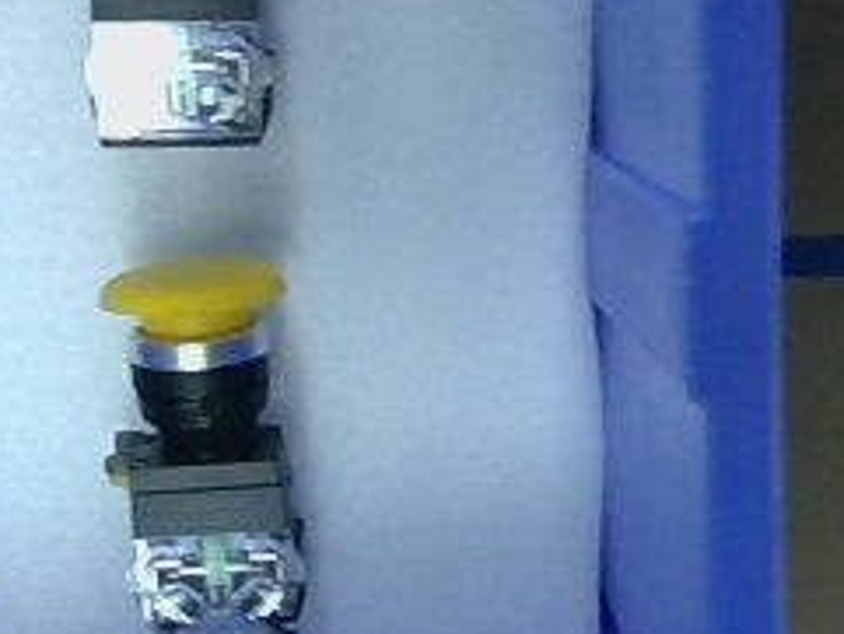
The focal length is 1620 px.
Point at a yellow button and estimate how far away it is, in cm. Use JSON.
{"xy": [204, 299], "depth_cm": 33.2}
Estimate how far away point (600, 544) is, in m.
0.377
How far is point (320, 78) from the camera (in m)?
0.355
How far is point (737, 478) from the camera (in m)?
0.258
